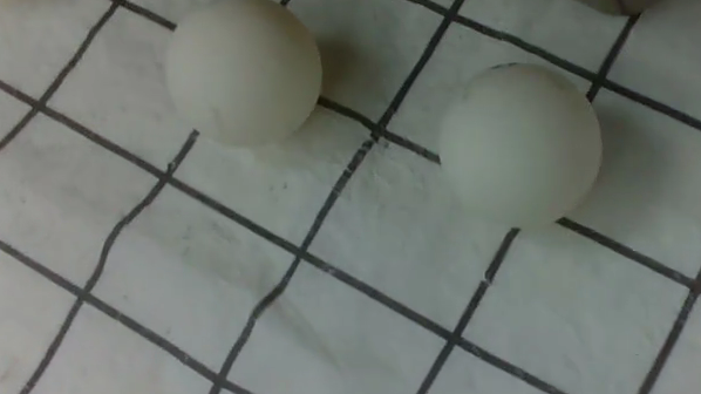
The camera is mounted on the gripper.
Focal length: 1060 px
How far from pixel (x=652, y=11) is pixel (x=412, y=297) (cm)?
They're about 8.5 cm apart.
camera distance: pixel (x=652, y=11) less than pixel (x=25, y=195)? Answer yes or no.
yes
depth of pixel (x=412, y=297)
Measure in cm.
About 24.0 cm.
